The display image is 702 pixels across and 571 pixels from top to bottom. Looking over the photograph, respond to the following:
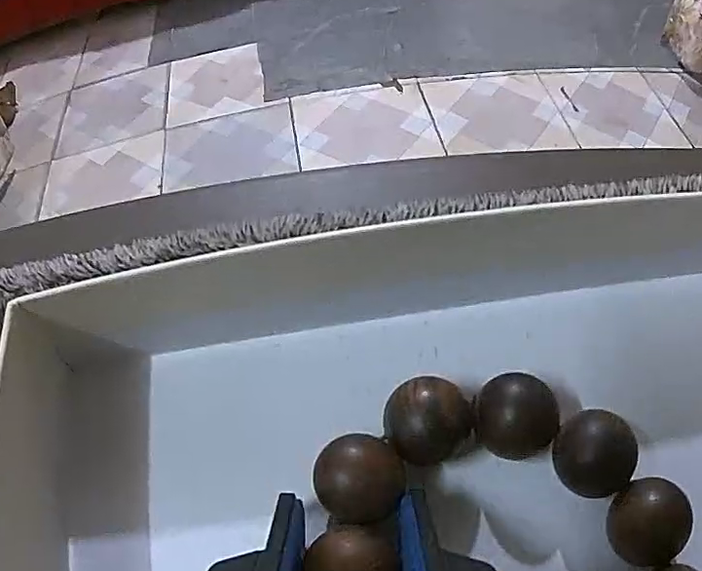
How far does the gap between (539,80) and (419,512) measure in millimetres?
1482

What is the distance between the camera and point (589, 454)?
0.383 ft

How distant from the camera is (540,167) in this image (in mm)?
185

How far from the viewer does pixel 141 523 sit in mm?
130

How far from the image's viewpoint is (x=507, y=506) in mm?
127

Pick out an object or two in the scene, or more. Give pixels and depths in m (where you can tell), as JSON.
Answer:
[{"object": "white tray", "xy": [0, 485], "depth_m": 0.106}, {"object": "wooden bead bracelet", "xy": [594, 451]}]

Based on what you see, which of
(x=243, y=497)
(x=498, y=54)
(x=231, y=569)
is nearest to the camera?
(x=231, y=569)

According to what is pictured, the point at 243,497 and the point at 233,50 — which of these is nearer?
the point at 243,497

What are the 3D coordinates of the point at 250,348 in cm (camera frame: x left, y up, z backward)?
(2.6, -1.6, -15.3)

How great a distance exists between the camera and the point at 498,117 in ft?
4.334

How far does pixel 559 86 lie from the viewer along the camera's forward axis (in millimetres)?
1386

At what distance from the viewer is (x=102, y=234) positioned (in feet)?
0.601

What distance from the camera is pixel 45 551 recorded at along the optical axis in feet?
0.376

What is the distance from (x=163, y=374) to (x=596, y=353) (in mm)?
113

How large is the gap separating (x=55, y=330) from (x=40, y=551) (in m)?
0.054

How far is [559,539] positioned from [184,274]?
0.105 metres

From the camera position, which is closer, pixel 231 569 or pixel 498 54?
pixel 231 569

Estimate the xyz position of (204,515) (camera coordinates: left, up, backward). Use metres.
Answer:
(0.034, -0.053, -0.130)
